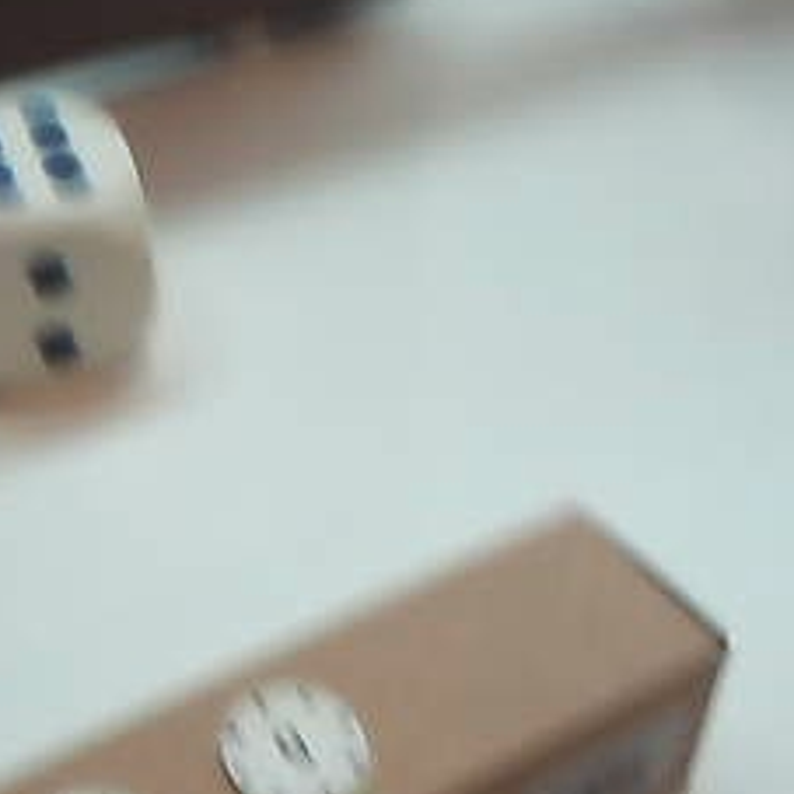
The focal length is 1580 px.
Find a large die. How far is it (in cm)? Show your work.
Position in the image: (33, 271)
Edge pixels: (13, 94), (45, 379)
Span in pixels = sqrt((45 - 13)**2 + (379 - 94)**2) = 287 px
Actual span ~ 11.1 cm
Depth = focal length * actual span / span in pixels = 1580 * 11.1 / 287 = 61.1 cm
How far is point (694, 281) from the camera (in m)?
0.677
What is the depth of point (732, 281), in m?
0.678
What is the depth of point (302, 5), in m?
0.792
